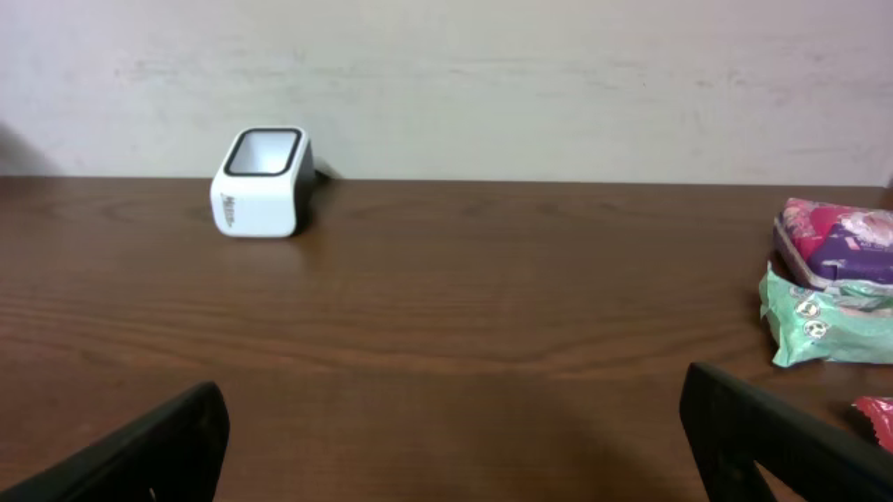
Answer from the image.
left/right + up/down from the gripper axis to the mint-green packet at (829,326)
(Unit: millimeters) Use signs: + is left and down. [-268, 108]
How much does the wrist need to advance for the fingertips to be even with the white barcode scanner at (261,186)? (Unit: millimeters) 368
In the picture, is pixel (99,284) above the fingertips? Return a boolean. True
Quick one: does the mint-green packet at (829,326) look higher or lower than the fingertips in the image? Higher
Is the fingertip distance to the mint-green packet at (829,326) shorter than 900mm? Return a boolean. True
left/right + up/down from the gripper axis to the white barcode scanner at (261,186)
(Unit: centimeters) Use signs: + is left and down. [18.5, 6.0]
